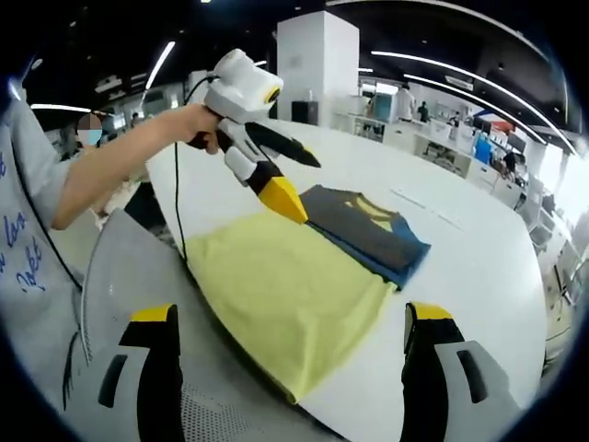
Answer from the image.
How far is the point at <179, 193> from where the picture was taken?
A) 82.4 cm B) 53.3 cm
B
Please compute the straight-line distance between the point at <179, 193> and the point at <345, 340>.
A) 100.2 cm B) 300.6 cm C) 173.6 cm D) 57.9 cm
D
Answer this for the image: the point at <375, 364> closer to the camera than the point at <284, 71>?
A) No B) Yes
B
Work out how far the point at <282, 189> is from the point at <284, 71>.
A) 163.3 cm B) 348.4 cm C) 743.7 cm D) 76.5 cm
B
